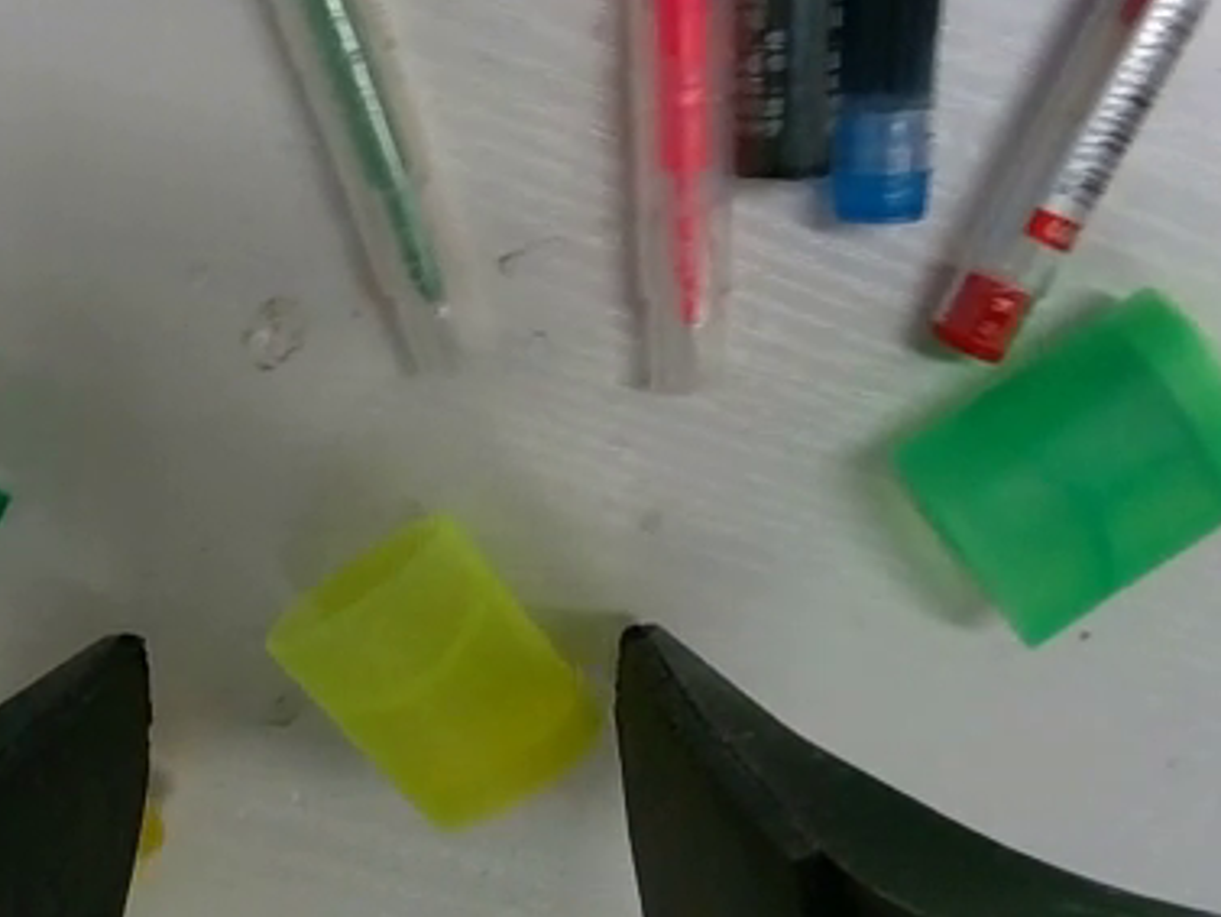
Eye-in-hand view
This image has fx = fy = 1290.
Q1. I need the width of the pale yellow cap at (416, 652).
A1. 0.033 metres

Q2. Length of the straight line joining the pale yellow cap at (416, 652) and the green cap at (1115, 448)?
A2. 0.075 metres

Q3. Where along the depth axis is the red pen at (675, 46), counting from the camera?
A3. 0.122 metres

